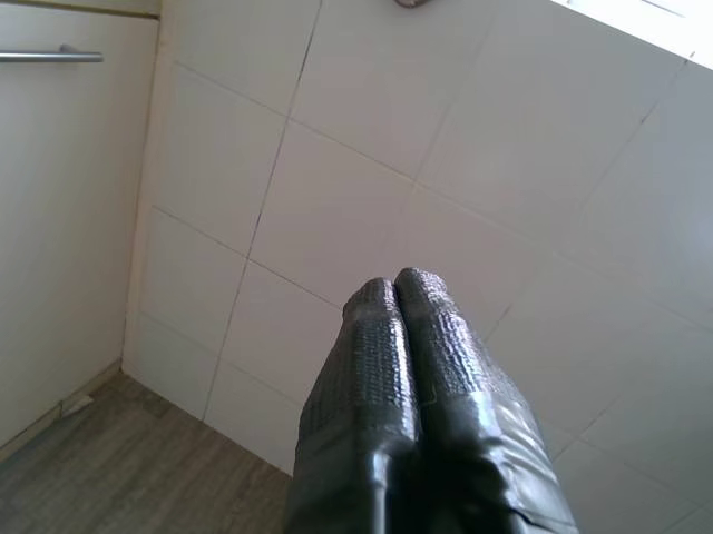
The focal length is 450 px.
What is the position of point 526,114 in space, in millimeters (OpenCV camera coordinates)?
(195, -171, 515)

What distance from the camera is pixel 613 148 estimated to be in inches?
19.69

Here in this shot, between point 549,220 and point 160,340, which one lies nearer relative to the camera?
point 549,220

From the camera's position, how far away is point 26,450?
2.740ft

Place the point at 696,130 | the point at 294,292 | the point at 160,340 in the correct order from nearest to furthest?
the point at 696,130 → the point at 294,292 → the point at 160,340

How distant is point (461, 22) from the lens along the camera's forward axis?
0.50 meters

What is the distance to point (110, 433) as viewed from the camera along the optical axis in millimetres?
890

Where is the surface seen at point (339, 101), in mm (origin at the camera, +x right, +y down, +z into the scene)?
(-23, -210, 586)

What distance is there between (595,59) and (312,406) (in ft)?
1.76

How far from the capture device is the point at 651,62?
0.46m

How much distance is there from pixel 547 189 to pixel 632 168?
90 mm

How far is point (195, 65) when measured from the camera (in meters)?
0.63

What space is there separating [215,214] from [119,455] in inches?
20.44

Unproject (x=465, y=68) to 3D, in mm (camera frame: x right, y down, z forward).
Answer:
(124, -224, 516)

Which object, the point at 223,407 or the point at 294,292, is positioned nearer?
the point at 294,292

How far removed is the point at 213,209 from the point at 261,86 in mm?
234

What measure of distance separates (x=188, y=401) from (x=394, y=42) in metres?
0.83

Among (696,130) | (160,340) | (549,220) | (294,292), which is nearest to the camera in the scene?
(696,130)

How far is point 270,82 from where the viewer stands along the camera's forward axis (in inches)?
23.93

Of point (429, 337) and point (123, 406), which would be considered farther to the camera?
point (123, 406)

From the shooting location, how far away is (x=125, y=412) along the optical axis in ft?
3.04

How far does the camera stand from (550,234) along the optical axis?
0.56 m

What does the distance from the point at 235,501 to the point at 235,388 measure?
21.3 cm
